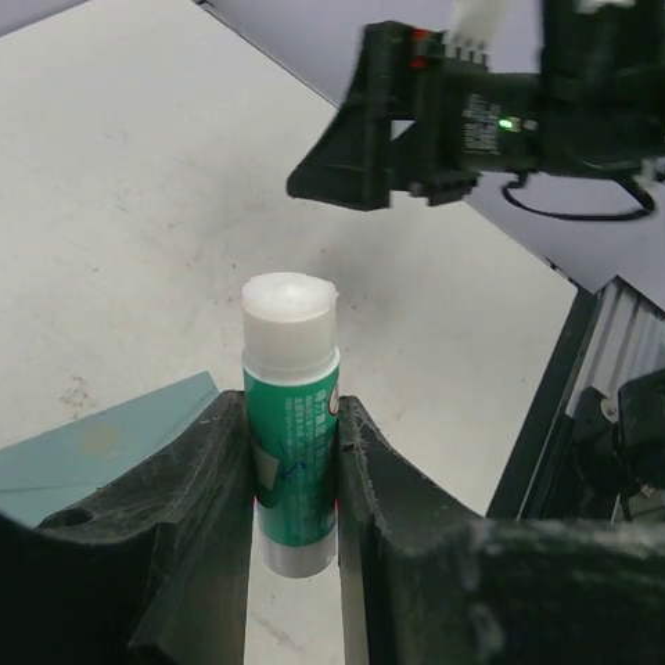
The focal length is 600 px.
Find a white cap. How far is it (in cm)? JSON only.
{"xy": [290, 298], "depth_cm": 10.9}
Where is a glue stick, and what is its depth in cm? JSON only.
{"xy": [290, 340], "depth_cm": 11.0}
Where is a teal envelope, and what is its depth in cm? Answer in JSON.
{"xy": [46, 471], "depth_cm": 44.6}
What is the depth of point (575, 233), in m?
0.79
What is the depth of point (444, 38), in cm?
33.8
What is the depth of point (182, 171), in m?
0.64
